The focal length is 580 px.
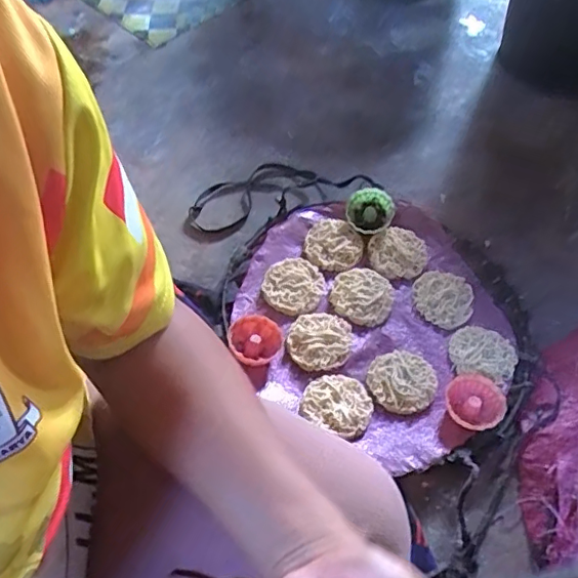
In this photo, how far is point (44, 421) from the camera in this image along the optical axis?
256mm

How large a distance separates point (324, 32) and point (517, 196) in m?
0.482

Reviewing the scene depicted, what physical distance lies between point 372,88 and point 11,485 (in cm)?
91.3

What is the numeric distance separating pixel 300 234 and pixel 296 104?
0.236m

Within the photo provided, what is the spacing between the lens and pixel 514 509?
0.592 m

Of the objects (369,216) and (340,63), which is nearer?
(369,216)

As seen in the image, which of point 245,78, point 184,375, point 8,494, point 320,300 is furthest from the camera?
point 245,78

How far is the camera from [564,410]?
651 millimetres

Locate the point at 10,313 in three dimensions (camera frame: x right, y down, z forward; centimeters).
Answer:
(-11.4, 1.0, 23.7)

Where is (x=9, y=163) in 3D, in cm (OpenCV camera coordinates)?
(-9.8, -4.4, 20.4)

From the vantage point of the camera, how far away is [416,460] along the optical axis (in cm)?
59.3

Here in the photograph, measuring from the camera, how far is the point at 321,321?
686 mm

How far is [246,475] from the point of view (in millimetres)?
338

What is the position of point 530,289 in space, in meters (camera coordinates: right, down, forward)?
(0.306, 0.001, 0.734)

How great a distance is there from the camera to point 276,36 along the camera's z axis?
3.225 feet

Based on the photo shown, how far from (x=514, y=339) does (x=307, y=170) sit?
0.357 m

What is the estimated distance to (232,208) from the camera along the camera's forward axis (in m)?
0.791

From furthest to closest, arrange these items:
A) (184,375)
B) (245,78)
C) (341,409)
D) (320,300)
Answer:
1. (245,78)
2. (320,300)
3. (341,409)
4. (184,375)

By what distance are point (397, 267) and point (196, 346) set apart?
1.335 feet

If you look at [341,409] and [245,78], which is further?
[245,78]

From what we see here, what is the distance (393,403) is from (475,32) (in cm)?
75.7

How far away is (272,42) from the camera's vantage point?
3.186ft

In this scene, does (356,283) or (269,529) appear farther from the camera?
(356,283)
